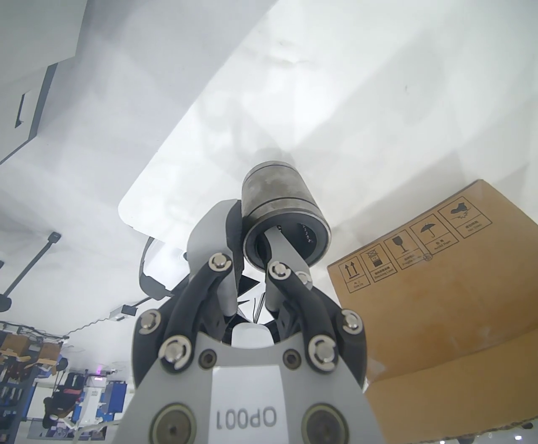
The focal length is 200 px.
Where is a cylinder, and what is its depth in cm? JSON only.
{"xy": [283, 205], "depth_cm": 11.7}
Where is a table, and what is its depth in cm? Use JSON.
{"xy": [336, 105], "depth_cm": 15.5}
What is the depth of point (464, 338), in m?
0.181
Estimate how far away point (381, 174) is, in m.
0.210
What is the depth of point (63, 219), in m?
1.003
